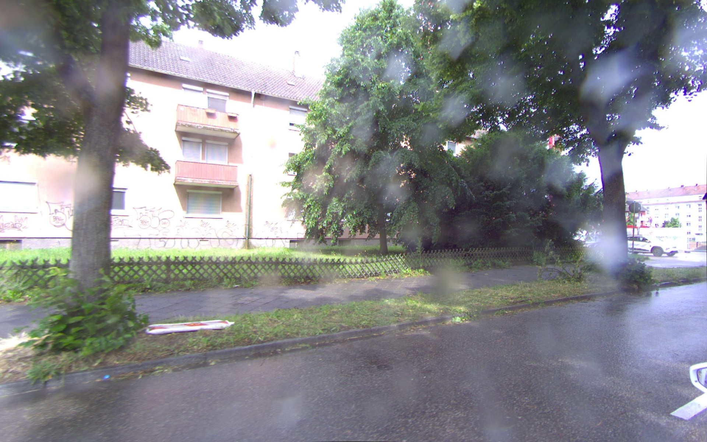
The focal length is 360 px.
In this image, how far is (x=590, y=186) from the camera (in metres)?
17.8

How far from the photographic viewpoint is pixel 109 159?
428 centimetres

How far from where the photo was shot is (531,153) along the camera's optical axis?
1909 centimetres

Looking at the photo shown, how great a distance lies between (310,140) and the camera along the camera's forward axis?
1586 centimetres

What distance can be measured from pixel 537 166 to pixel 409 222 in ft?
30.7

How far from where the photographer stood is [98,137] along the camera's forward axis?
163 inches

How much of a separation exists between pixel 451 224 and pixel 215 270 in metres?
11.2

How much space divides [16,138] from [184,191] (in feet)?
51.0

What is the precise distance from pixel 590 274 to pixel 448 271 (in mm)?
3860

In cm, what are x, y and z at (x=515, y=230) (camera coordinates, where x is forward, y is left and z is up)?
(1619, -710, -27)

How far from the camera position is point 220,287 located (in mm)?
8295

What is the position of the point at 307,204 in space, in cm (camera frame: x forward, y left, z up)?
(1685, 228, 84)

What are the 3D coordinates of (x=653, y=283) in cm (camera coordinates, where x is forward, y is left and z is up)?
(1036, -850, -164)

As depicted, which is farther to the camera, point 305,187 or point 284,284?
point 305,187

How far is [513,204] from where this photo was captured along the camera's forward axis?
17.7 meters

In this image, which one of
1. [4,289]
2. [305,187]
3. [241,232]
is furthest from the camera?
[241,232]

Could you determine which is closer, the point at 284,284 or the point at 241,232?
the point at 284,284

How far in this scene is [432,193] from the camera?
50.2 feet

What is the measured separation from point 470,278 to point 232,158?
15.9 metres

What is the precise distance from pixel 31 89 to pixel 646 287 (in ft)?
44.1

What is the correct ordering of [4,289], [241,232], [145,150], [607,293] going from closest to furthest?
[145,150]
[4,289]
[607,293]
[241,232]

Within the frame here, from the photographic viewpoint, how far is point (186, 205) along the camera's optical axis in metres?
19.9

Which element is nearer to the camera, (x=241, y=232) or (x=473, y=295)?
(x=473, y=295)
